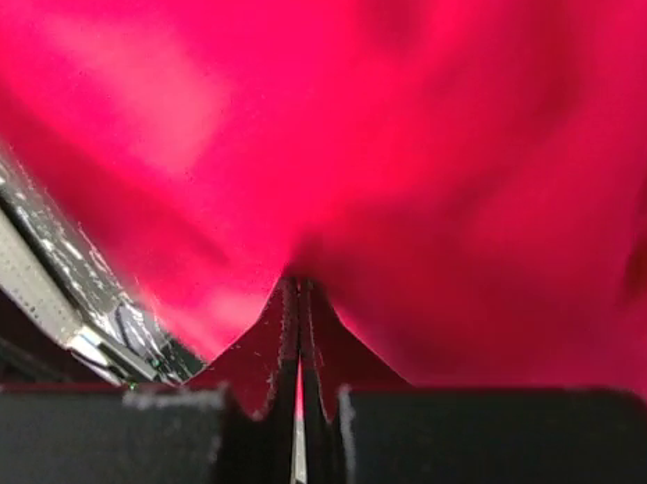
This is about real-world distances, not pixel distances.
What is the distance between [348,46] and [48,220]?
0.433m

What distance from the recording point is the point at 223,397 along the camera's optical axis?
3.7 cm

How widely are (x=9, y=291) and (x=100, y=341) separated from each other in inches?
5.99

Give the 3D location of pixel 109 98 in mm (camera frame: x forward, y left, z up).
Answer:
(153, 62, 42)

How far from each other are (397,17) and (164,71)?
0.066m

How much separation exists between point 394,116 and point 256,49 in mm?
36

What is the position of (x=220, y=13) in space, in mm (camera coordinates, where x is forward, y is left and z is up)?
(124, 24, 53)

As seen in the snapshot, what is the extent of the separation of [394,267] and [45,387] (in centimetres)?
10.9

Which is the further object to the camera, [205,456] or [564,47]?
[564,47]

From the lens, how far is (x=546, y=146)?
4.14 inches

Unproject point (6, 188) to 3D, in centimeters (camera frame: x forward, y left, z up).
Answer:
(49.7, 29.8, 5.0)

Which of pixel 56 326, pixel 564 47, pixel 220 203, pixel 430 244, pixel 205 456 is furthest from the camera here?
pixel 56 326

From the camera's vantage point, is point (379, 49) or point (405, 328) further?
point (405, 328)

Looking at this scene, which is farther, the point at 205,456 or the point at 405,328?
the point at 405,328

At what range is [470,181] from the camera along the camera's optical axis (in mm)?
115

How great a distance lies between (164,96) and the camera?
0.143 meters

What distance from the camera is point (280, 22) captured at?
0.387 feet

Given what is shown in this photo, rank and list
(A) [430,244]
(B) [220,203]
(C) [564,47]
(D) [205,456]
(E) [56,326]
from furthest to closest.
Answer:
(E) [56,326] > (B) [220,203] > (A) [430,244] > (C) [564,47] > (D) [205,456]

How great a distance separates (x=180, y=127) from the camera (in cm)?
14.6

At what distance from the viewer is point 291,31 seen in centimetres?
11.8

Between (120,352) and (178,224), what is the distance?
550 mm

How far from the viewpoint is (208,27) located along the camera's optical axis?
0.127 metres

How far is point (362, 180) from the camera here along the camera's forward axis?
128 millimetres
